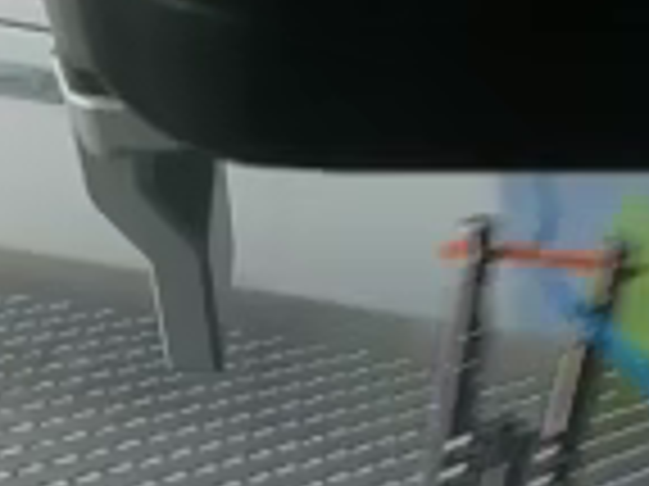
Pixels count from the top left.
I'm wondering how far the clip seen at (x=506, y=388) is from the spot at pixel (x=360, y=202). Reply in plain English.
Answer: ~547 millimetres
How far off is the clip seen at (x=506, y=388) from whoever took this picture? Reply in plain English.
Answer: The clip seen at (x=506, y=388) sits about 637 millimetres away.
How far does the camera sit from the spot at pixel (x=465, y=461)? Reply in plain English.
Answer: The camera is 288 millimetres from the spot at pixel (x=465, y=461).
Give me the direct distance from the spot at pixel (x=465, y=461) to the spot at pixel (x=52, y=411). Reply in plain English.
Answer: About 286 millimetres apart.
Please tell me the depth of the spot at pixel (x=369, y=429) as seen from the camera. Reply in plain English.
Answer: The spot at pixel (x=369, y=429) sits about 568 millimetres away.
